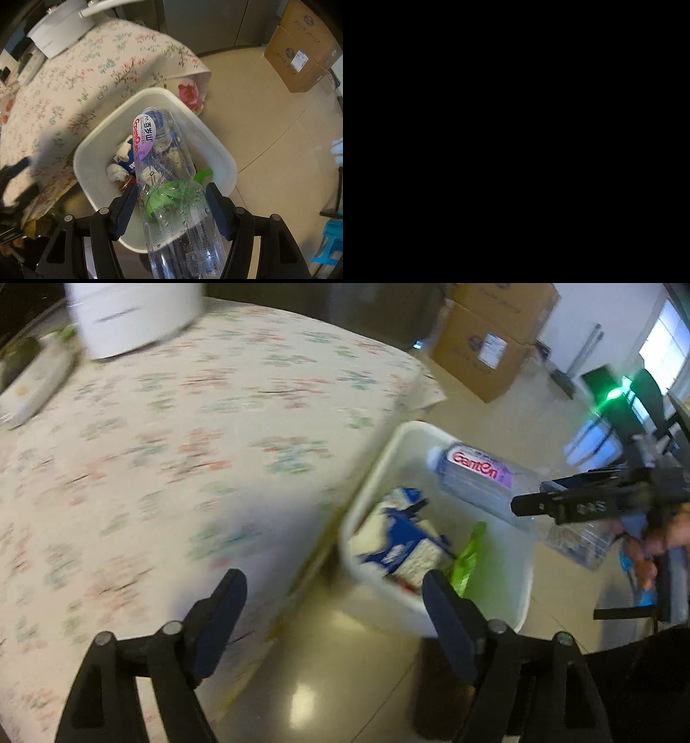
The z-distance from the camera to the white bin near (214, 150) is 204 millimeters.
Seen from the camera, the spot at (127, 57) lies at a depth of 176 millimeters.
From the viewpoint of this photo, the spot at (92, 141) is 210 millimeters away.
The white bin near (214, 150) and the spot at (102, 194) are 219 millimeters apart.
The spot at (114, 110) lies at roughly 209 millimeters from the camera.
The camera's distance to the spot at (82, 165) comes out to 207 millimeters.
